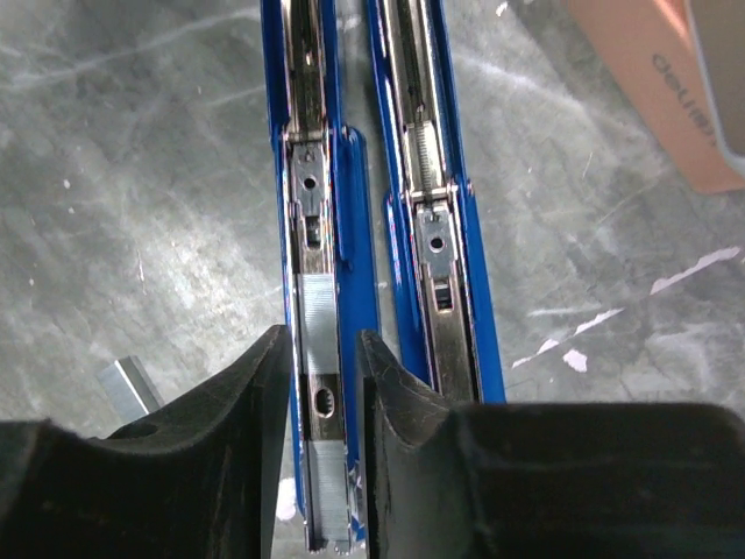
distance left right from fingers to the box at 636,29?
9.0 cm to the right.
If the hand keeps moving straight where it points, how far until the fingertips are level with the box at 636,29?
6.5 cm.
